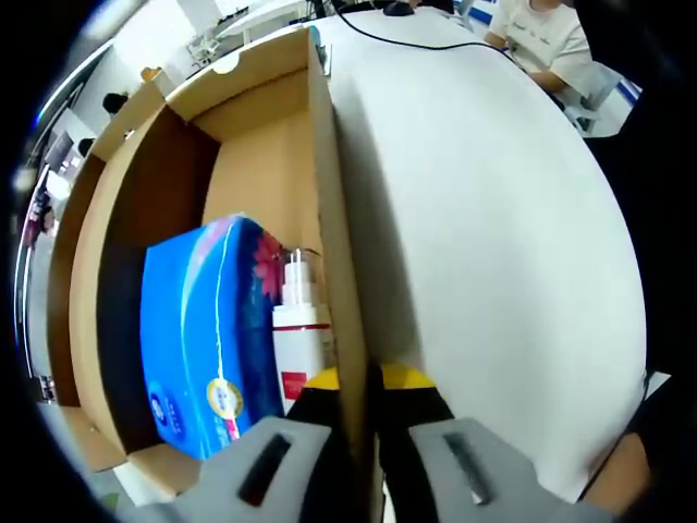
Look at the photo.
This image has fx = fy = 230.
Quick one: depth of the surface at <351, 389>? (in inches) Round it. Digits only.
3
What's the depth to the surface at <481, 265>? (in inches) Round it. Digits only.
5
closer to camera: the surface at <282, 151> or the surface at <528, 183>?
surface at <528, 183>
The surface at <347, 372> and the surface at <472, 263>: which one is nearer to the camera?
surface at <347, 372>
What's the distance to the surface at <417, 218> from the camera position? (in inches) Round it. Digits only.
6
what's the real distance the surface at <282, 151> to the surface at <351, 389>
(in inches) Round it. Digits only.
8
